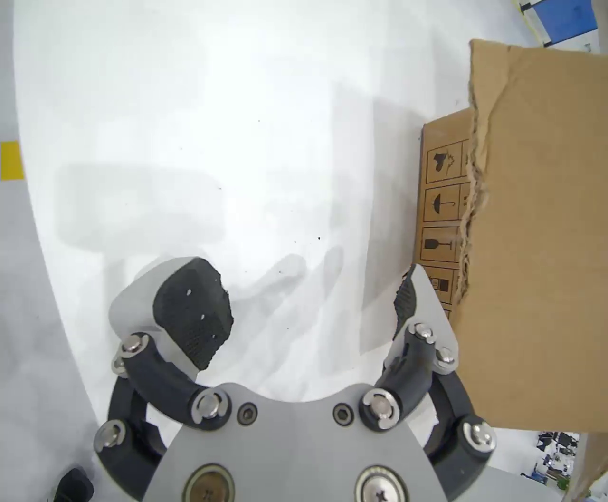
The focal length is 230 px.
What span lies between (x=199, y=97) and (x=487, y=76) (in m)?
0.14

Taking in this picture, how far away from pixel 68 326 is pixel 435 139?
298 millimetres

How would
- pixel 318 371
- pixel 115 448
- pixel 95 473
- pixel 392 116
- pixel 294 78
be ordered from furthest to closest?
pixel 392 116
pixel 318 371
pixel 294 78
pixel 95 473
pixel 115 448

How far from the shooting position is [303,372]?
0.16 metres

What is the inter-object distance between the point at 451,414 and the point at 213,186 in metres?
0.14

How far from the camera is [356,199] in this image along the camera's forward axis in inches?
7.17

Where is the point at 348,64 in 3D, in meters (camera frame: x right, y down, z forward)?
(0.040, -0.148, 0.168)

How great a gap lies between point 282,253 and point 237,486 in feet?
0.38

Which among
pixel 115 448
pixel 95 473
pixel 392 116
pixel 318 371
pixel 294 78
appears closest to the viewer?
pixel 115 448

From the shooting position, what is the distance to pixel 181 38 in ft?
0.35

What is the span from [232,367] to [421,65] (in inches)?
12.80

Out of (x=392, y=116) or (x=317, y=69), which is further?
(x=392, y=116)

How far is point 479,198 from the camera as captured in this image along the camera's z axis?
0.12 meters

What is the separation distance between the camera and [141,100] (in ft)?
0.33

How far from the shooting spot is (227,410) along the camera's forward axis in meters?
0.06

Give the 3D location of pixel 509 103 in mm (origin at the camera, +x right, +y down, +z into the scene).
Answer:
(106, -76, 102)

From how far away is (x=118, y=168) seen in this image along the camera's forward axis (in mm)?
99

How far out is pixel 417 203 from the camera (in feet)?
0.76

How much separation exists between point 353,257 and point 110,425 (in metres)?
0.17

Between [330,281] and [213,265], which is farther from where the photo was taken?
[330,281]

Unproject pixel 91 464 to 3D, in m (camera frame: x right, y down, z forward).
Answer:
(-0.099, 0.100, 0.097)

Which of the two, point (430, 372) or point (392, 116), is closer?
point (430, 372)

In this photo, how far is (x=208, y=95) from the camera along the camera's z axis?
11.7 cm
